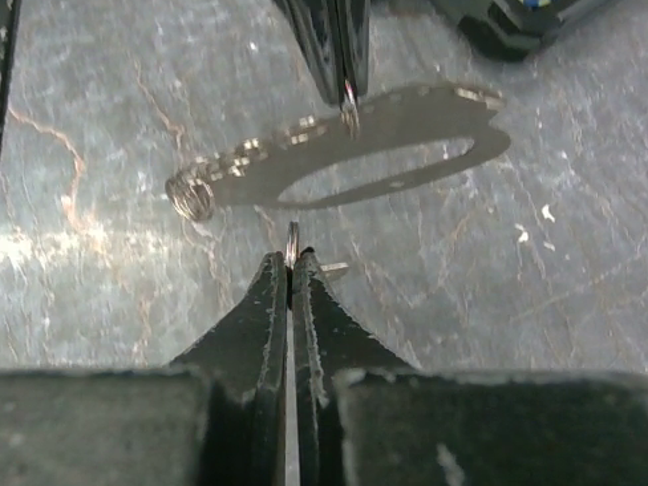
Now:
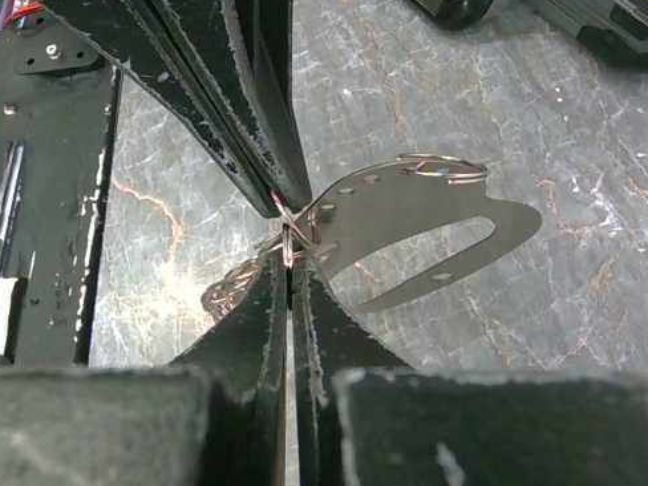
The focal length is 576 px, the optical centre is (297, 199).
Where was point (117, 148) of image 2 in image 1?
[14, 76]
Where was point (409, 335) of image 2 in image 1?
hidden
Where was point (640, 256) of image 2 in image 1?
[489, 215]
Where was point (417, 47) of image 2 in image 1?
hidden
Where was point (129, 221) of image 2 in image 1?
[28, 152]
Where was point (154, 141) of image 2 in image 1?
[56, 73]
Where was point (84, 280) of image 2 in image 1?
out of view
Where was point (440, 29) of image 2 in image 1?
out of view
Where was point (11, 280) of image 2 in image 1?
out of view
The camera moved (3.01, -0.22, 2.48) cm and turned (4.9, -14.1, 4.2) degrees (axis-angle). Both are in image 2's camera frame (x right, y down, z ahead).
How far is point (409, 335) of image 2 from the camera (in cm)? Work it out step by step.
Match in image 1: hidden, so can't triangulate
Depth by eye ≈ 30.7 cm
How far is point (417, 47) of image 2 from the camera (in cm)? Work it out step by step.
Match in image 1: hidden, so can't triangulate
Depth by eye ≈ 38.3 cm
